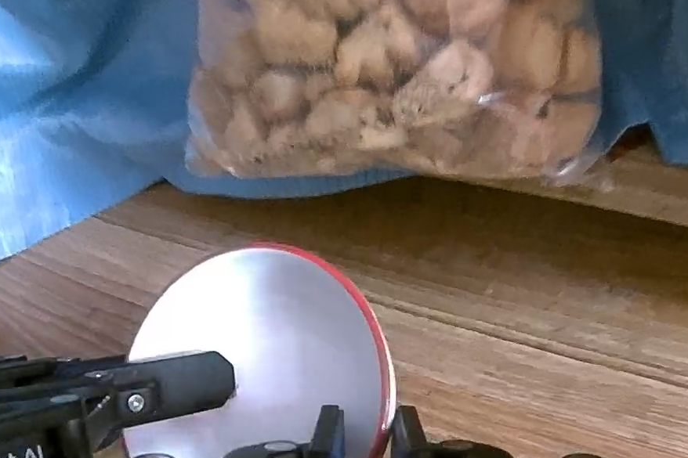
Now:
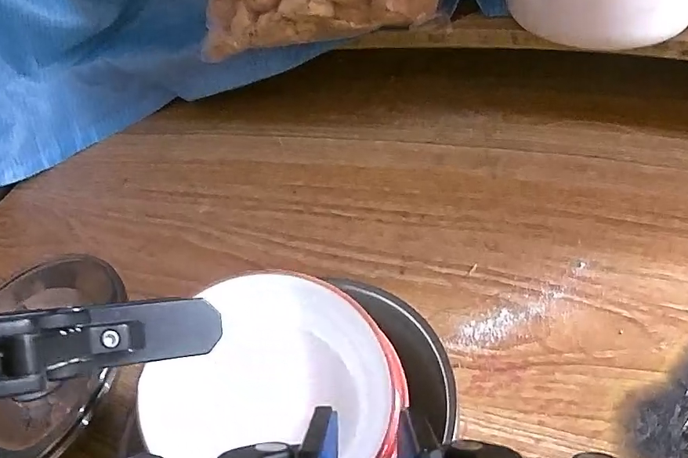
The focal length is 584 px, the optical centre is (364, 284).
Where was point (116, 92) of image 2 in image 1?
[92, 162]
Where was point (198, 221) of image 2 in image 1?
hidden
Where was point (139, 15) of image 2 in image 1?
[118, 57]
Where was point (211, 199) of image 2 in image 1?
hidden
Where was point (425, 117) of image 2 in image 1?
[533, 289]
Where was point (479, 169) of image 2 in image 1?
[621, 423]
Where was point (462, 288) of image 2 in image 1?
out of view
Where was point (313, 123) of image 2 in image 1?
[359, 265]
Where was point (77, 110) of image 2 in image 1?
[45, 181]
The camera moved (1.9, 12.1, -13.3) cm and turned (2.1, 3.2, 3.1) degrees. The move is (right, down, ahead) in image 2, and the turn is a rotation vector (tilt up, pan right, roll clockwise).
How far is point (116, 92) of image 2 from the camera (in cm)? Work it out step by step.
Match in image 1: (92, 162)
Lens distortion: too large to triangulate
Depth by eye ~ 49.7 cm
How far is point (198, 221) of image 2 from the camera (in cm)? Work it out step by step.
Match in image 1: hidden, so can't triangulate
Depth by eye ~ 37.2 cm
